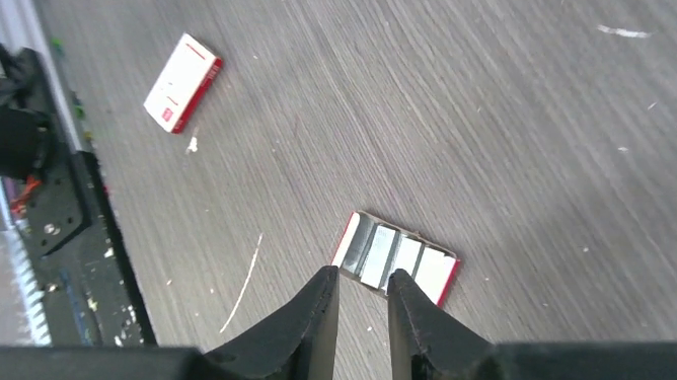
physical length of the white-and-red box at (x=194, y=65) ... 6.8 cm
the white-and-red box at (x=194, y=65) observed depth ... 32.5 cm
